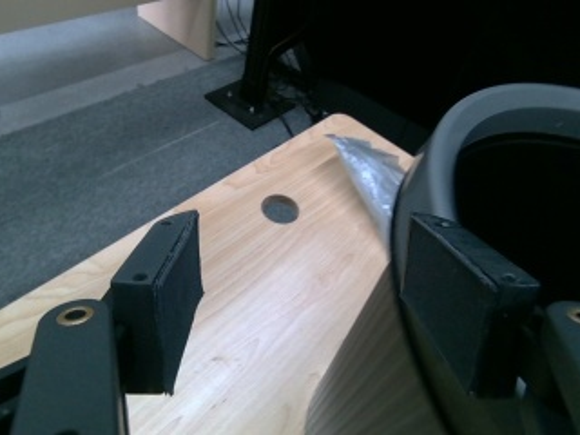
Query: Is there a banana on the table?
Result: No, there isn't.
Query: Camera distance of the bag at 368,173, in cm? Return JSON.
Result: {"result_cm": 51.8}
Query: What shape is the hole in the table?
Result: The hole is round.
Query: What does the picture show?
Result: A dark gripper is around the rim of a grey bin on a light wooden table, with a shiny silvery item behind it and a grey carpeted floor beyond.
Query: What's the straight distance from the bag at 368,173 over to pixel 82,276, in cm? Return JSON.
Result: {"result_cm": 36.0}
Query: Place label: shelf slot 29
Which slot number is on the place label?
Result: The place label says slot 29.
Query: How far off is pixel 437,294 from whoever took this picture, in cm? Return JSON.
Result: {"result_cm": 8.8}
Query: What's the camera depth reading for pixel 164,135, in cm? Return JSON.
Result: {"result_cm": 153.2}
